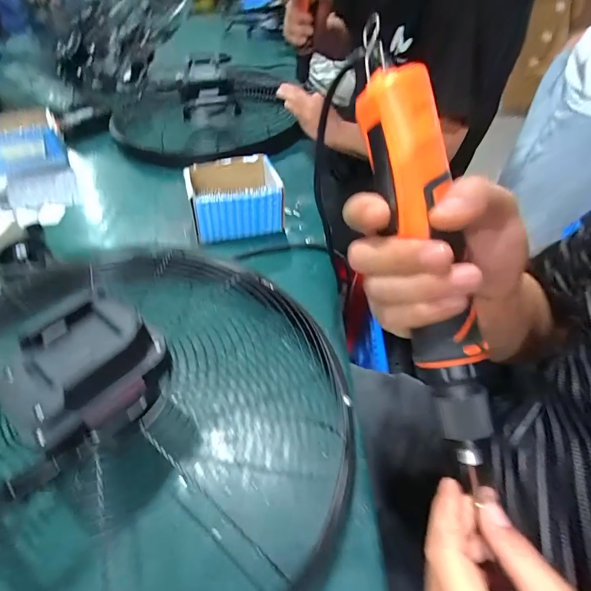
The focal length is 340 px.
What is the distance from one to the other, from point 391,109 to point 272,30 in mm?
1394

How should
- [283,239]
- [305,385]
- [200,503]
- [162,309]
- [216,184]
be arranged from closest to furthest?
[200,503], [305,385], [162,309], [283,239], [216,184]

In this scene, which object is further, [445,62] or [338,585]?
[445,62]

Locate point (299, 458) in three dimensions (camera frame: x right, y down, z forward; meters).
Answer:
(0.003, 0.157, 0.311)

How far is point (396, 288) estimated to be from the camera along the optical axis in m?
0.210

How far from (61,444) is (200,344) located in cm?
19.6

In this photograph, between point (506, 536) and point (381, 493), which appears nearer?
point (506, 536)

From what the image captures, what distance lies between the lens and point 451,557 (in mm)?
181

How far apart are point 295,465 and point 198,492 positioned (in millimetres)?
91

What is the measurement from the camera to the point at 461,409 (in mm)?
212

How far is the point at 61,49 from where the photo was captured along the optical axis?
2.917ft

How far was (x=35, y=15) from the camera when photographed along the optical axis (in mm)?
1534

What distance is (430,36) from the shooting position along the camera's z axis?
2.037 ft

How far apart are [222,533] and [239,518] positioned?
0.018 meters

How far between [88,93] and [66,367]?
0.983 m

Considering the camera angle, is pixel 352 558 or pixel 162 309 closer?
pixel 352 558

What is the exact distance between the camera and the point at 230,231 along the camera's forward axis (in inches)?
20.54

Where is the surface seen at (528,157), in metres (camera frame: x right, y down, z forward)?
(0.469, -0.272, 0.807)

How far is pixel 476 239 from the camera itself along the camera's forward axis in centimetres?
21.9

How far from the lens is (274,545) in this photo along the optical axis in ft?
0.845

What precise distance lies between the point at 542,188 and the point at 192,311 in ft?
2.442

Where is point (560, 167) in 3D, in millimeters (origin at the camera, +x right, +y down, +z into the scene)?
(495, -232, 751)

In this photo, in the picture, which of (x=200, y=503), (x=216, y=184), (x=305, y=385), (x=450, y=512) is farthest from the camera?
(x=216, y=184)
